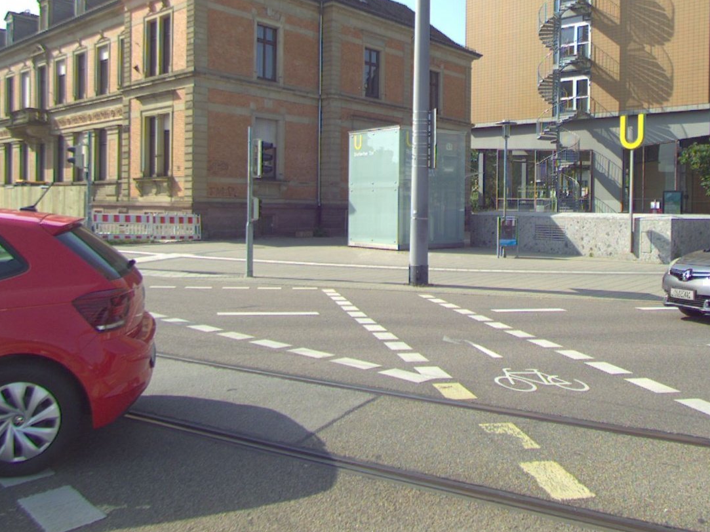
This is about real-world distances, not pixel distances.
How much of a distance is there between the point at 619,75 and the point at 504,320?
123 feet

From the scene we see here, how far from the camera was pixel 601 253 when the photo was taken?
68.4ft

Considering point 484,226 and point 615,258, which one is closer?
point 615,258

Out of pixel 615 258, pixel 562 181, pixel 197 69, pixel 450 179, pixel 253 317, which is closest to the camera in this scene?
pixel 253 317

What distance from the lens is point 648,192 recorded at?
44.8 m

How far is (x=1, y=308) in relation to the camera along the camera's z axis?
3600 millimetres

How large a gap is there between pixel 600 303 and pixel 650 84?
3353 centimetres

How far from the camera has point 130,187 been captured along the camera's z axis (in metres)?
29.9

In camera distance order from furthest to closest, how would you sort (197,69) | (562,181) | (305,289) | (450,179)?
(562,181) > (197,69) > (450,179) > (305,289)

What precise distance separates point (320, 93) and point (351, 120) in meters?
2.02

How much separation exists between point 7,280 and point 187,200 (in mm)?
23351

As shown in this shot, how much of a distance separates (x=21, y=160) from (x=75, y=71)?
9.05 metres

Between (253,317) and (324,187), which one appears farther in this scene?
(324,187)

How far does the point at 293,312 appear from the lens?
9.93m

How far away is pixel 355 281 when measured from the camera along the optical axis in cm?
1473

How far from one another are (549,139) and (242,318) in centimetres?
4059

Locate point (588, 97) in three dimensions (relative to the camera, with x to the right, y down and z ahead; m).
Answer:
(15.74, -10.85, 42.43)

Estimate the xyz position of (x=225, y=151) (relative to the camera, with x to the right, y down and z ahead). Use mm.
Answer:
(-5424, -4647, 27343)

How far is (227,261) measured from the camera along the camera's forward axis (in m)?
18.5

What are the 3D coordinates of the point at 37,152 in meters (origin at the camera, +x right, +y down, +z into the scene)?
(-19.06, -6.61, 39.70)

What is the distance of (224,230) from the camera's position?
27.5 metres

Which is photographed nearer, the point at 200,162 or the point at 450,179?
the point at 450,179

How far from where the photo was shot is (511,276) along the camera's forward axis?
15.5 metres
